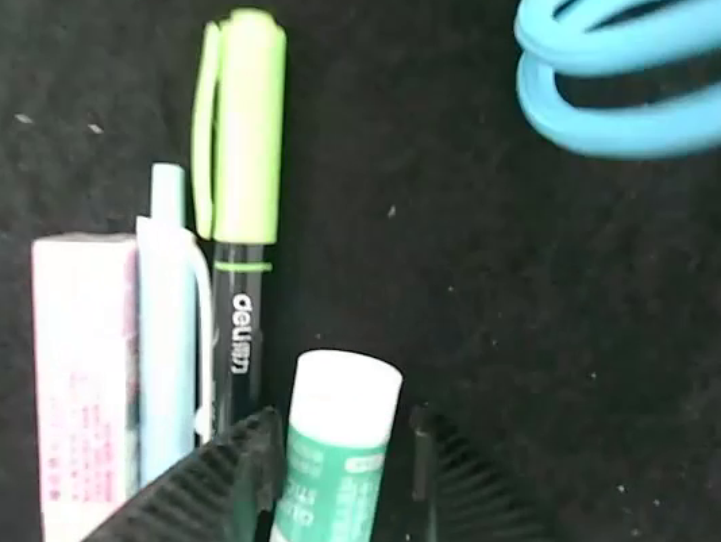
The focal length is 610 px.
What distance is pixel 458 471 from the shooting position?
98 mm

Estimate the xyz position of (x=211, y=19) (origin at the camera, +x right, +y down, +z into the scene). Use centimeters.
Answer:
(-2.8, -4.8, 11.7)

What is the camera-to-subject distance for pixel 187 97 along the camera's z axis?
12.0 centimetres

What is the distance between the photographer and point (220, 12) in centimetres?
11.6

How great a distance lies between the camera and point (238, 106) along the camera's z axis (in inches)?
4.45

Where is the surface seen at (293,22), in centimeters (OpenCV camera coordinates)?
(-1.3, -4.7, 11.7)

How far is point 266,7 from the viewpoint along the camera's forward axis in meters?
0.116

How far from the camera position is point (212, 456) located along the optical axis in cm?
9.9

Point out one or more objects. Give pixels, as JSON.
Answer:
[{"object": "glue stick", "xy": [331, 502]}]

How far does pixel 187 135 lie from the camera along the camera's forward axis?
0.402 feet

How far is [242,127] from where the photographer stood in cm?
11.4
